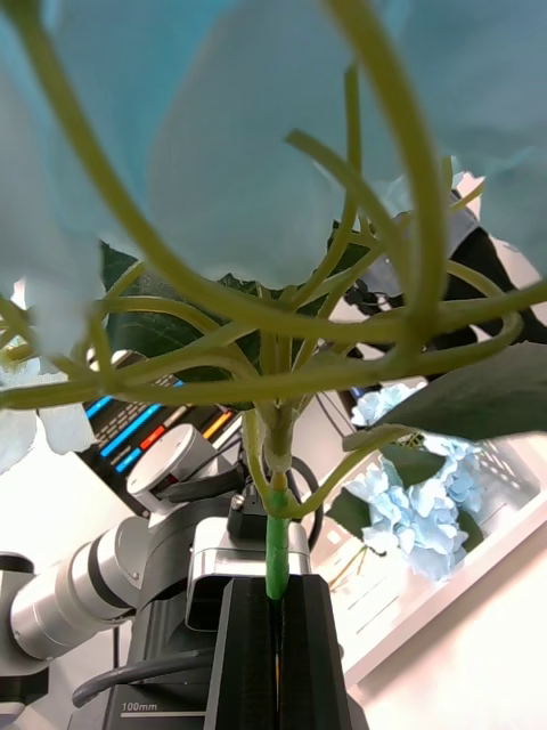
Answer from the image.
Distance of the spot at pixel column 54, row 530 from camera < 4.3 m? yes
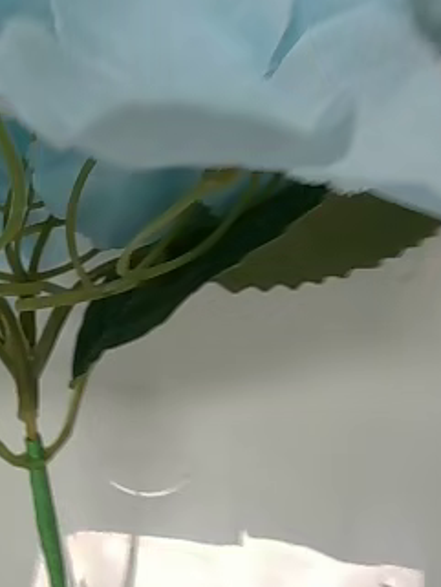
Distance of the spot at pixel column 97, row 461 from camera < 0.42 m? yes
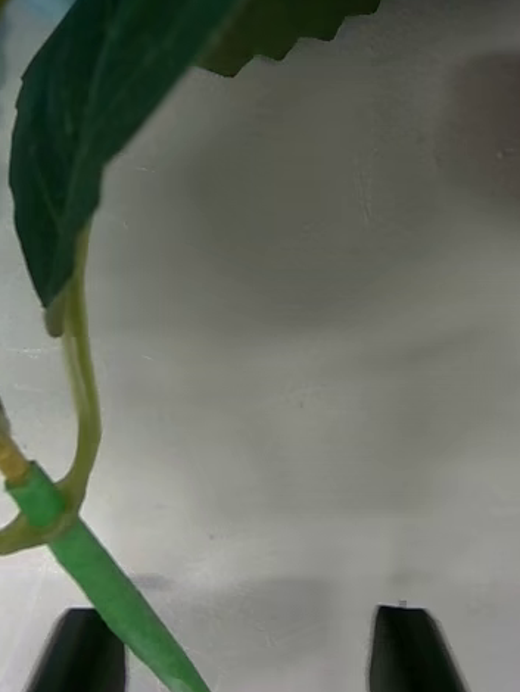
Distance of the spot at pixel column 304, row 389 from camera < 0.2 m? yes
